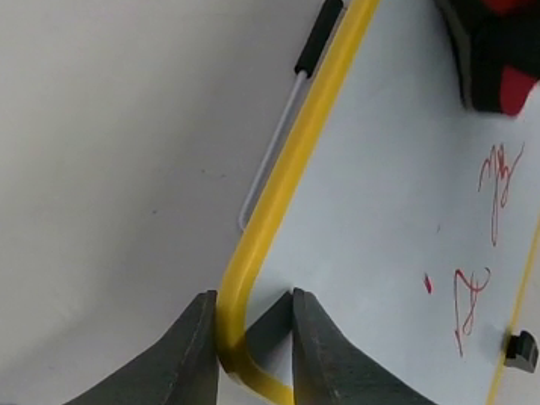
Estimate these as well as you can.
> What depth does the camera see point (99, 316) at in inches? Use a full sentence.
The estimated depth of point (99, 316) from the camera is 10.3 inches.
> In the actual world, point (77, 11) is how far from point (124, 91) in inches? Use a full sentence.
A string stretched from point (77, 11) to point (124, 91) would measure 1.8 inches.
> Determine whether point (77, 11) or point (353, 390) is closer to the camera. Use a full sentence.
Between point (77, 11) and point (353, 390), the one more in the foreground is point (353, 390).
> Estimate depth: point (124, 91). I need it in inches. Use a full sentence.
The camera sees point (124, 91) at a depth of 11.5 inches.
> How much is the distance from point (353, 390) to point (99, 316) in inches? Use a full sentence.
The vector from point (353, 390) to point (99, 316) has a length of 7.8 inches.
